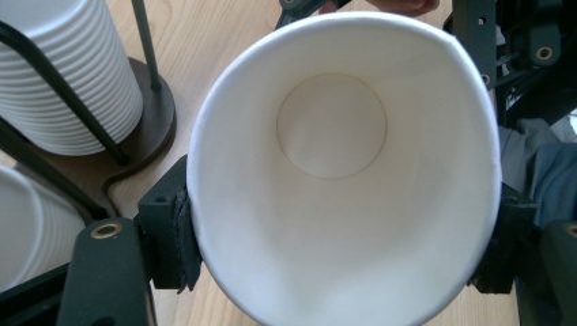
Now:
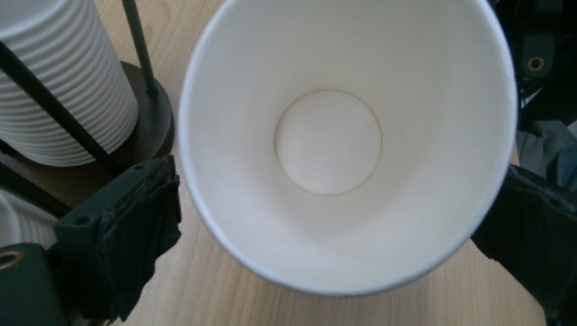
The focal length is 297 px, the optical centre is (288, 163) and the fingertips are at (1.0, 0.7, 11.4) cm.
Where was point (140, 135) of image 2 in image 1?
[145, 126]
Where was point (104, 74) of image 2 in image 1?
[114, 69]
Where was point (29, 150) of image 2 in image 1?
[42, 139]
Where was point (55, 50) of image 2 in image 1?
[74, 48]
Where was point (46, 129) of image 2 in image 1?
[61, 120]
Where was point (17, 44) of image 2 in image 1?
[44, 41]
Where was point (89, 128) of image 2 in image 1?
[100, 119]
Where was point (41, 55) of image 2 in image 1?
[62, 52]
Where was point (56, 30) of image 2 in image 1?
[76, 29]
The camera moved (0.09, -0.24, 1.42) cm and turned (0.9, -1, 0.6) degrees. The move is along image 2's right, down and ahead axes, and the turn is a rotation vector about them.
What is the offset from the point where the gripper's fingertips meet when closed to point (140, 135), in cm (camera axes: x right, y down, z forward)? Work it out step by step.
In image 1: (145, 126)
Lens distortion: small
Corrected for the turn = (145, 126) rotated by (-0.9, 1, -0.6) degrees = (151, 132)
Parallax in x = 151 - 140 = 11 px
Pixels from centre = 151 - 288 = -137 px
Depth = (focal length * move right - pixels from centre * move ahead) / parallax = (297 * 0.09 - (-137) * 1.42) / 11 = (26.73 - (-194.54)) / 11 = 221.27 / 11 = 20.1 cm
Right of the camera = (x - centre x) * depth / focal length = (140 - 288) * 20.1 / 297 = -10.0 cm
Down from the camera = (y - centre y) * depth / focal length = (135 - 163) * 20.1 / 297 = -1.9 cm
From the fingertips = (right, down, depth) - fingertips = (-10.0, -1.9, 20.1) - (1.0, 0.7, 11.4) = (-11.0, -2.6, 8.7) cm
Between the fingers? no
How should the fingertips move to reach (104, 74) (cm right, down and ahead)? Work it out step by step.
In image 1: (114, 69)
Lens distortion: small
Corrected for the turn = (114, 69) rotated by (-0.9, 1, -0.6) degrees = (121, 77)
Parallax in x = 121 - 104 = 17 px
Pixels from centre = 121 - 288 = -167 px
Depth = (focal length * move right - pixels from centre * move ahead) / parallax = (297 * 0.09 - (-167) * 1.42) / 17 = (26.73 - (-237.14)) / 17 = 263.87 / 17 = 15.5 cm
Right of the camera ~ -9.8 cm
Down from the camera ~ -4.7 cm
From the fingertips = (right, down, depth) - fingertips = (-9.8, -4.7, 15.5) - (1.0, 0.7, 11.4) = (-10.8, -5.4, 4.1) cm
Between the fingers? no
